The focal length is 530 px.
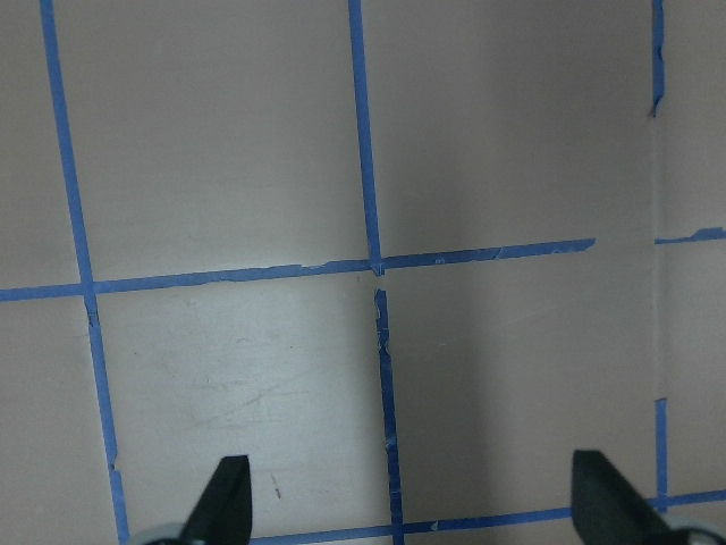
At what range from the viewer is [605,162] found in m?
0.44

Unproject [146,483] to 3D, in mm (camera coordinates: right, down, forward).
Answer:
(-192, 183, 461)

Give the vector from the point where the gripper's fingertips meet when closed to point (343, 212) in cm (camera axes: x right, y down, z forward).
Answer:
(-3.2, -10.9, 27.9)

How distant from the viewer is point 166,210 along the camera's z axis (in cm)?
43.4

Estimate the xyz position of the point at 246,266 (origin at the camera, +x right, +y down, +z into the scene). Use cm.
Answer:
(-10.0, -0.7, 44.2)

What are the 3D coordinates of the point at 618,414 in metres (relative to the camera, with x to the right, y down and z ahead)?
(0.225, 0.125, 0.468)

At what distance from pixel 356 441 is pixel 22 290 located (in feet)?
1.02

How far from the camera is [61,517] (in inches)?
18.18

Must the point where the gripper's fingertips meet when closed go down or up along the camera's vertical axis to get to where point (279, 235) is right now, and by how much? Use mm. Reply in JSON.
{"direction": "up", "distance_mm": 90}

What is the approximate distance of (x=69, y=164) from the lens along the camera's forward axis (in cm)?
42.7

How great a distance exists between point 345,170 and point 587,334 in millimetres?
252

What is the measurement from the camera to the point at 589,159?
1.445ft

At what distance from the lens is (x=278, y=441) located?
0.46 meters

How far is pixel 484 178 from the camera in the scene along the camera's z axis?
0.44 m

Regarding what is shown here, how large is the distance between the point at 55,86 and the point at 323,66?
8.49 inches

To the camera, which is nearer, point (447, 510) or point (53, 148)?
point (53, 148)

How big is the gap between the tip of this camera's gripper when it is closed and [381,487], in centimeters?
33.5

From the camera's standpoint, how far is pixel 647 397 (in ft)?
1.53

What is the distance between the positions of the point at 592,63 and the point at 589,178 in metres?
0.09

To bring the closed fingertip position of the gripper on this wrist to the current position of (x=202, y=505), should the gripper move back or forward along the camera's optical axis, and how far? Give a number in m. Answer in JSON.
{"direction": "back", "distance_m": 0.042}

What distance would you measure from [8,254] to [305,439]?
11.52 inches

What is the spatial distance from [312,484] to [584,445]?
245 mm

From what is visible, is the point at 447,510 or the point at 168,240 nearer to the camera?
the point at 168,240

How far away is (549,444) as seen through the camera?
46.9cm
